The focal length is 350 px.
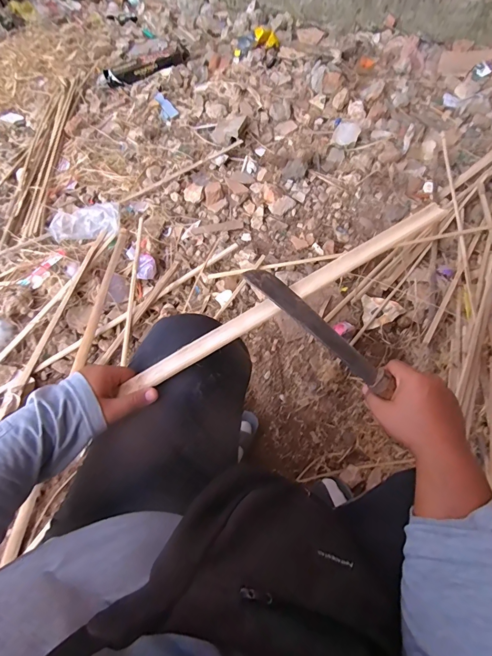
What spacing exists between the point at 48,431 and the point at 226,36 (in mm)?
1998

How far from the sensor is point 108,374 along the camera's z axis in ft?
1.445

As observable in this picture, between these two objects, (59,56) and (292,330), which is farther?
(59,56)

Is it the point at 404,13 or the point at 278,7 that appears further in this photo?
the point at 278,7

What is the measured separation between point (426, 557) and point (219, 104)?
158.2cm

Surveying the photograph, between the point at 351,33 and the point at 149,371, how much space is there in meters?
1.913

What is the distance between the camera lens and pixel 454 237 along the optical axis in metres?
1.008

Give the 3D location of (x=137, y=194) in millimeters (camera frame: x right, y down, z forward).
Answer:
(-365, -447, 1163)

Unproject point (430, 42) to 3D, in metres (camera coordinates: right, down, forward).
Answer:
(0.804, -1.242, 1.510)

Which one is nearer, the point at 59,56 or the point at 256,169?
the point at 256,169

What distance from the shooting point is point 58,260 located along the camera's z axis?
0.998 meters

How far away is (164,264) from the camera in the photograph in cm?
103.9

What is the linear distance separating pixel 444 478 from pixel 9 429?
1.507ft

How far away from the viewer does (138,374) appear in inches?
17.92

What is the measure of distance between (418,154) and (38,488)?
1.532m

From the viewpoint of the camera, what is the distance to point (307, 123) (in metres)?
1.338

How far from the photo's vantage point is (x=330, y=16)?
162.2 centimetres

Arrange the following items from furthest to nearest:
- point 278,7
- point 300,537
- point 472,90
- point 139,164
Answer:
1. point 278,7
2. point 472,90
3. point 139,164
4. point 300,537

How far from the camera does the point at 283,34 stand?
162.7 centimetres

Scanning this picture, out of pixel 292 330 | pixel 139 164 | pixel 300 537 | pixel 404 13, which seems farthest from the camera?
pixel 404 13

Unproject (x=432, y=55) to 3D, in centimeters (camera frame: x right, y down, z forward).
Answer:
(80.0, -116.7, 148.6)

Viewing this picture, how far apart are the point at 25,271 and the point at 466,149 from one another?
4.962 ft

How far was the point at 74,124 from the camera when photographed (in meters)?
1.381
